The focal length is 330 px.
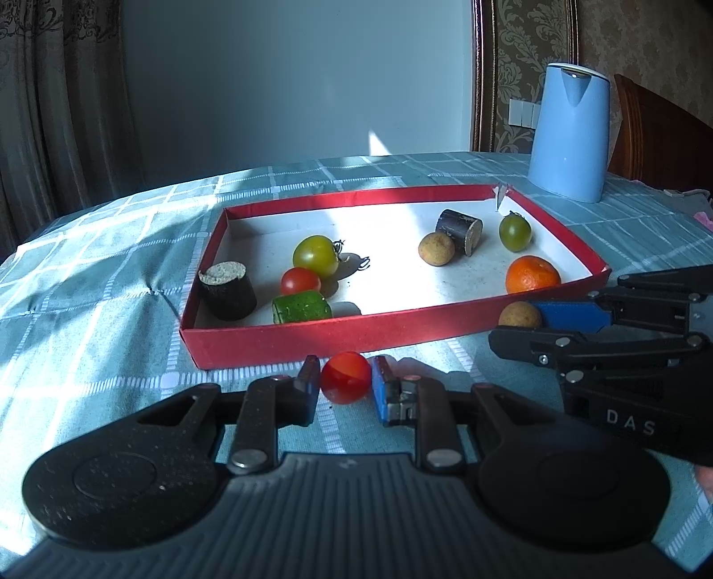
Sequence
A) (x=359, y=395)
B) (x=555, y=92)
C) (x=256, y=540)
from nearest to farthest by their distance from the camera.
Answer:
(x=256, y=540), (x=359, y=395), (x=555, y=92)

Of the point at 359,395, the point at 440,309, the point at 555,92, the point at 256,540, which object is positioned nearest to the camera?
the point at 256,540

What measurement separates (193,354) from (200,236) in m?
0.201

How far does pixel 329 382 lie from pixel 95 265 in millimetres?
327

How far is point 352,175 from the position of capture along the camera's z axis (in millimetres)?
499

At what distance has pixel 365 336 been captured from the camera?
185 millimetres

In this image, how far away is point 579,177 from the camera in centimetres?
42.7

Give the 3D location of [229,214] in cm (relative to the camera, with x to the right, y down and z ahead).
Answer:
(-11.9, -6.8, 31.6)

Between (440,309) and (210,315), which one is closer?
(440,309)

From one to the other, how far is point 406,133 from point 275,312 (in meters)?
1.014

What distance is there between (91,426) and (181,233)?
0.254 meters

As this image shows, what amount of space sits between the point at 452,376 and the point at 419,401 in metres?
0.102

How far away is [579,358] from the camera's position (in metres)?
0.106

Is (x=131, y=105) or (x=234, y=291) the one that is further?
(x=131, y=105)

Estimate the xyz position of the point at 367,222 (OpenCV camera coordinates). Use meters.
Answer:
(0.021, -0.062, 0.339)

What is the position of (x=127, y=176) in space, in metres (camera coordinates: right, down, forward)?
(-0.835, -0.402, 1.013)

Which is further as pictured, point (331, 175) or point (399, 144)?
point (399, 144)

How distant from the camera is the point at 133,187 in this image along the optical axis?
3.458 ft

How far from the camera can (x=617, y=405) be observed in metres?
0.080

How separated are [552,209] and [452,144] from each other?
74.3cm

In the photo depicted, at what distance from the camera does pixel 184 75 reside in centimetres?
88.6

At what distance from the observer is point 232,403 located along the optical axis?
0.291ft

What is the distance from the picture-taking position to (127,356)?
189 mm
